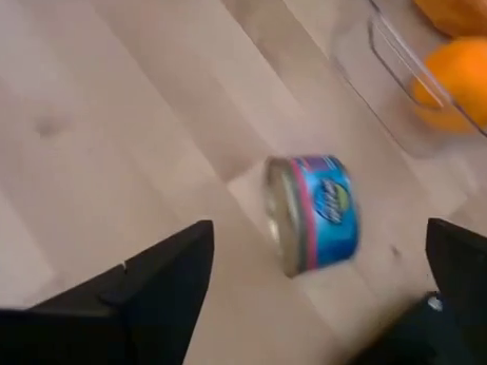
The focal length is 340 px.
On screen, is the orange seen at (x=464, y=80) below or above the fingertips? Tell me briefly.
In the photo, the orange seen at (x=464, y=80) is above the fingertips.
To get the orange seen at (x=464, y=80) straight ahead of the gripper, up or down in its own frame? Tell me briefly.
It's up.
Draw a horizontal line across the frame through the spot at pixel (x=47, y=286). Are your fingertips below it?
No.
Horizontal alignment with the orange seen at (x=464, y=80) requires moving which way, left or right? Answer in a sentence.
The orange seen at (x=464, y=80) is positioned to the gripper's right.
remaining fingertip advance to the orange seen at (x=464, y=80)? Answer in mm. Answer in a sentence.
The forward distance from the fingertips along the approach axis to the orange seen at (x=464, y=80) is 176mm.
